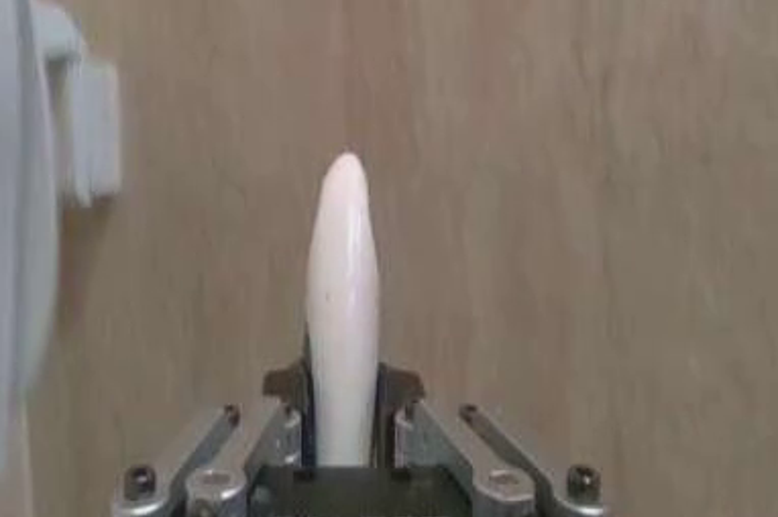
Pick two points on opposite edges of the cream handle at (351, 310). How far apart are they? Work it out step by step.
Real size: about 2.1 cm
Endpoints: (306, 310), (379, 310)
Apparent size = 379 - 306 = 73 px
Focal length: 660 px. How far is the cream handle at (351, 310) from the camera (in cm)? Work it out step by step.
Depth = focal length * real size / apparent size = 660 * 2.1 / 73 = 19.0 cm
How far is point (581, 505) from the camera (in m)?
0.121
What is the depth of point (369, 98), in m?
0.471
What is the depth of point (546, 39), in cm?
41.6
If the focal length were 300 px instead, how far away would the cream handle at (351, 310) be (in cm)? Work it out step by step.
Depth = focal length * real size / apparent size = 300 * 2.1 / 73 = 8.6 cm
